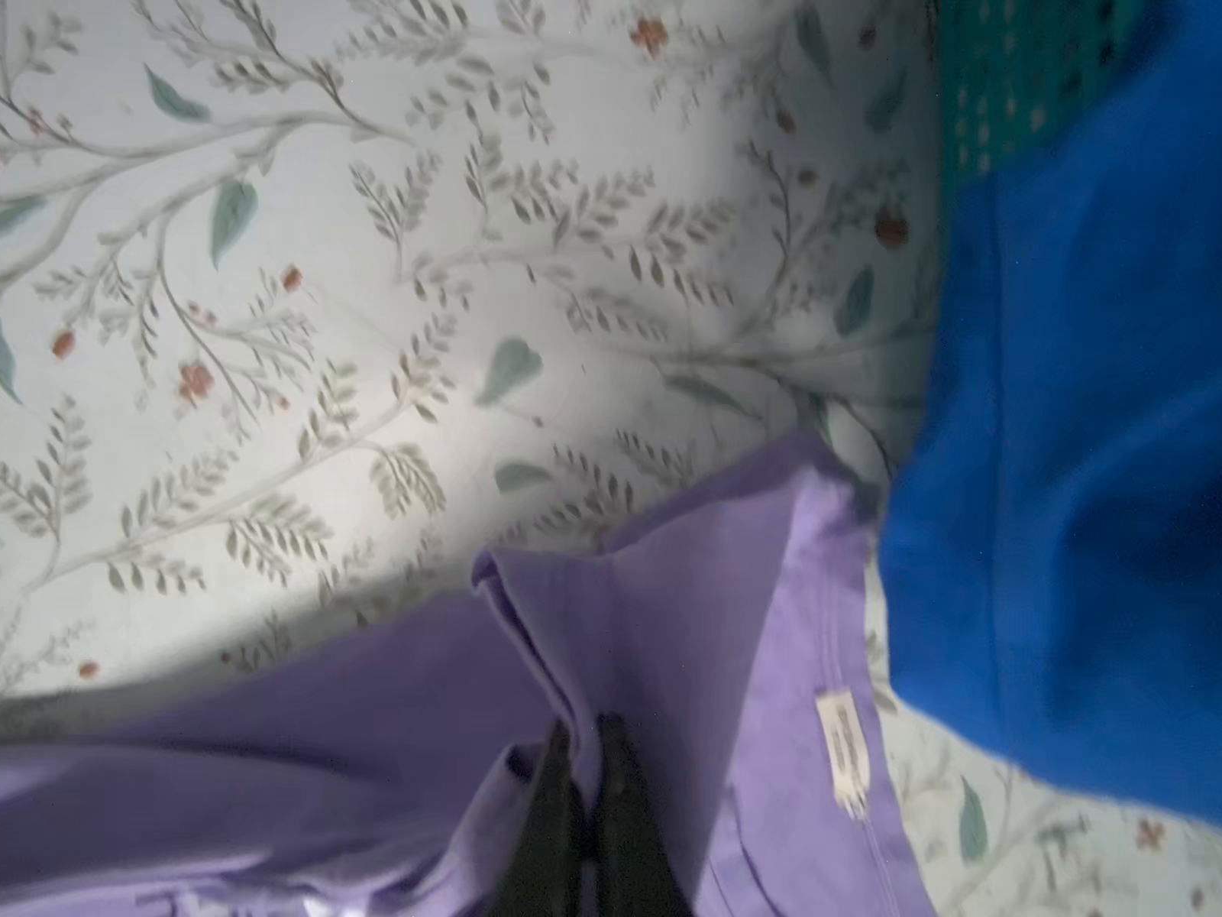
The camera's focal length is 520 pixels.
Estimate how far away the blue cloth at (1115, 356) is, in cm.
10.6
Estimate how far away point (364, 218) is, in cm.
20.0
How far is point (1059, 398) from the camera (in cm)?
11.0
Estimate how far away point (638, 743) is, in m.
0.10
